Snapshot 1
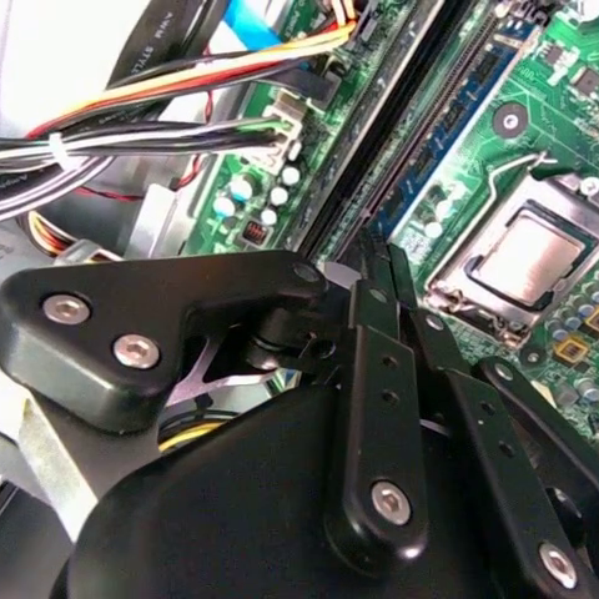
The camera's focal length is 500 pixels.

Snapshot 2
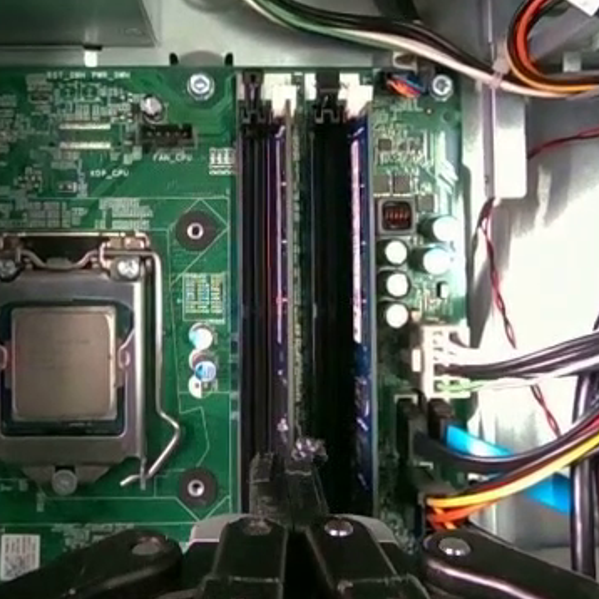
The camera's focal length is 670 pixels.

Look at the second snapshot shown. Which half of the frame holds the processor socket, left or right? left
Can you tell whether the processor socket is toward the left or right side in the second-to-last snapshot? right
